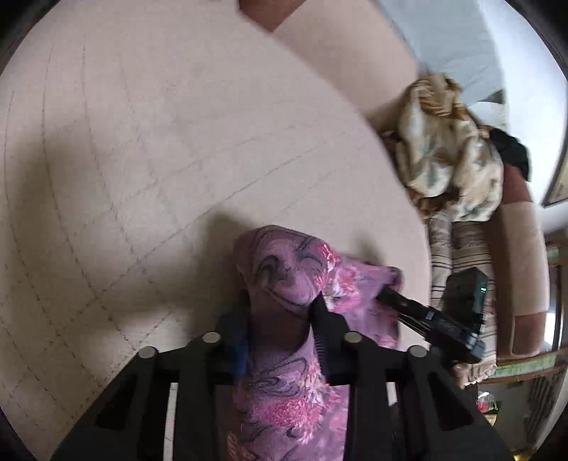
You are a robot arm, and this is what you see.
**Which is nearer to us in this shot, the spot at (245, 85) or the crumpled cream floral cloth @ (447, 156)?**
the spot at (245, 85)

**Is the spot at (346, 76) at less than 60 cm from the camera? True or false?**
true

**Along the viewing direction, how far away is the spot at (178, 303)? Roughly is fine.**
~11 cm

